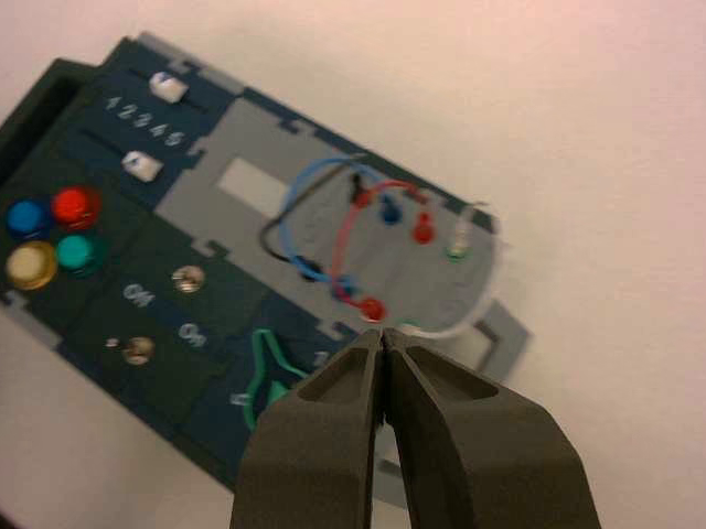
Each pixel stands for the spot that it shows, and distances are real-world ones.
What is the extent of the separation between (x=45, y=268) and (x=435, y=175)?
0.955 ft

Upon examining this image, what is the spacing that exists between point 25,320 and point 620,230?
427 mm

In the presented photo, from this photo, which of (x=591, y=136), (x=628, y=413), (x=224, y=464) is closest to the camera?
(x=224, y=464)

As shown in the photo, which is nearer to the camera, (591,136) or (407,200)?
(407,200)

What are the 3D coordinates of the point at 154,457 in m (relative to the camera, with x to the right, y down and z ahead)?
(-0.152, 0.149, 0.357)

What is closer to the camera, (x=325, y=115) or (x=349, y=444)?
(x=349, y=444)

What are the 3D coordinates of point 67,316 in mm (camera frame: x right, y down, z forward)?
(-184, 34, 300)

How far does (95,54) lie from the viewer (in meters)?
0.455

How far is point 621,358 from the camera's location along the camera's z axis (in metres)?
0.337

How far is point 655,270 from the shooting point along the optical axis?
0.349 meters

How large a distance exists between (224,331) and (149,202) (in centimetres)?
10.4

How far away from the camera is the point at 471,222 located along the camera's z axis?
0.288 m

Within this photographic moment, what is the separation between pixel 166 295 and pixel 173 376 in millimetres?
51

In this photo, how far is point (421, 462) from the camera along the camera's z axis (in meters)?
0.106

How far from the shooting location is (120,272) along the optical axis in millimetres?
303

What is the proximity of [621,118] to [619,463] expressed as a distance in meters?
0.265

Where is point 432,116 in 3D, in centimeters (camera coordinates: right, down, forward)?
(6.8, -12.6, 39.8)

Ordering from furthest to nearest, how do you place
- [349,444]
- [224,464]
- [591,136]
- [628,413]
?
1. [591,136]
2. [628,413]
3. [224,464]
4. [349,444]

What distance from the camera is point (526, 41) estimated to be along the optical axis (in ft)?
1.329

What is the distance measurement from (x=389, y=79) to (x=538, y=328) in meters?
0.244

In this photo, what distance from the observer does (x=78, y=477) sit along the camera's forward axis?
1.180 ft

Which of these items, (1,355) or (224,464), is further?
(1,355)

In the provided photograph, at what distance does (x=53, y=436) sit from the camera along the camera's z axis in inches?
14.57
